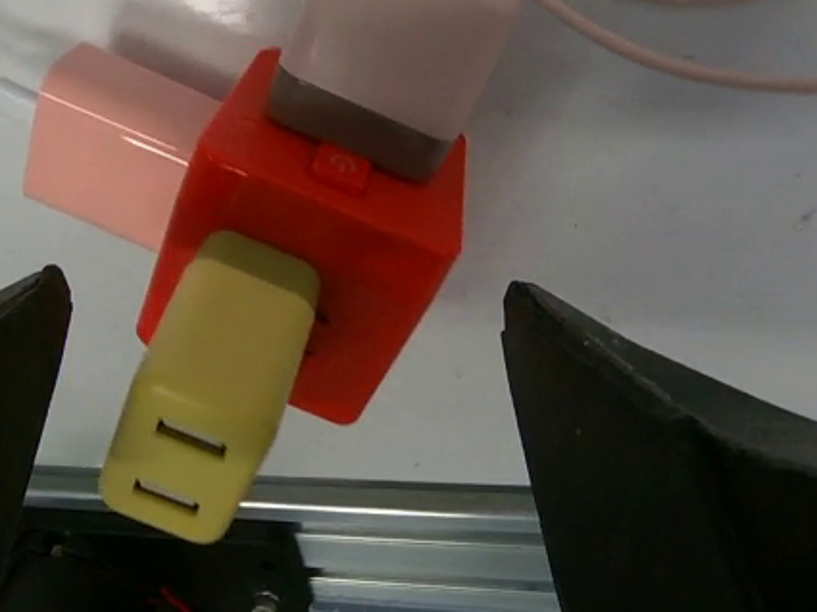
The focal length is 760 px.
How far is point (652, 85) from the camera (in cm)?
18.5
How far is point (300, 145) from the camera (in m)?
0.162
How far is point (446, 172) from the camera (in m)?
0.175
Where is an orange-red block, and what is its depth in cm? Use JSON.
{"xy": [356, 243], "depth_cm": 15.4}
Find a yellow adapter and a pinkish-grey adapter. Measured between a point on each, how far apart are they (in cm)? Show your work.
Yellow adapter: at (206, 393), depth ≈ 12.3 cm
Pinkish-grey adapter: at (395, 43), depth ≈ 15.0 cm
Offset across the image ≈ 7.1 cm
Depth offset = 15.0 − 12.3 = 2.7 cm
Straight-line distance = √(offset across the image² + depth offset²) = √(7.1² + 2.7²) = 7.6 cm
